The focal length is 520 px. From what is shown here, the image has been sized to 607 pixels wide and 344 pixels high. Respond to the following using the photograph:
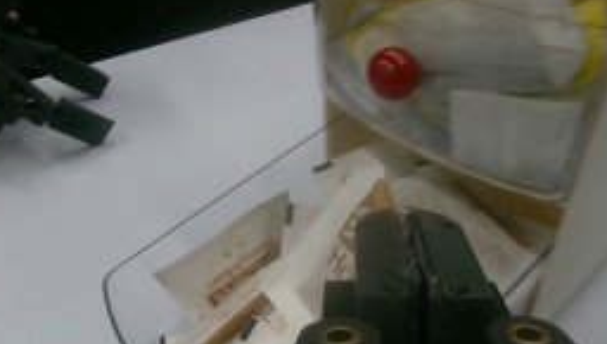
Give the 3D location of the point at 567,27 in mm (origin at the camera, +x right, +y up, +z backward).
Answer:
(72, 40, -138)

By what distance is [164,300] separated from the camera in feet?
0.751

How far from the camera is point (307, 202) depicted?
0.790 ft

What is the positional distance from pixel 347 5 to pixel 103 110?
0.308 metres

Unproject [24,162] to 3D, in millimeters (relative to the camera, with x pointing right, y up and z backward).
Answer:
(-196, 6, -386)

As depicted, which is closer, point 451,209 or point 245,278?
point 451,209

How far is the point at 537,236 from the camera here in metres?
0.199

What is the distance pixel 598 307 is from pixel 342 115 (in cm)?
16.6

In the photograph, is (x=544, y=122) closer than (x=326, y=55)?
Yes

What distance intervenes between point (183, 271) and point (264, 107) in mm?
229

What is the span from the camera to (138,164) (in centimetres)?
37.8

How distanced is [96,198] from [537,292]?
0.277 metres

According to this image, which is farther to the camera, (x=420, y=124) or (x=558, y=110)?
(x=420, y=124)

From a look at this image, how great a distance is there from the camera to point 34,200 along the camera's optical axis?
0.350 m

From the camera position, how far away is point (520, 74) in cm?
15.1

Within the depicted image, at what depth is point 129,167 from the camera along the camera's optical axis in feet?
1.229

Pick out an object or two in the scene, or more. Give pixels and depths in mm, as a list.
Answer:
- drawer (119, 311): 204 mm

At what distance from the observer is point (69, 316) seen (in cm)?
27.0
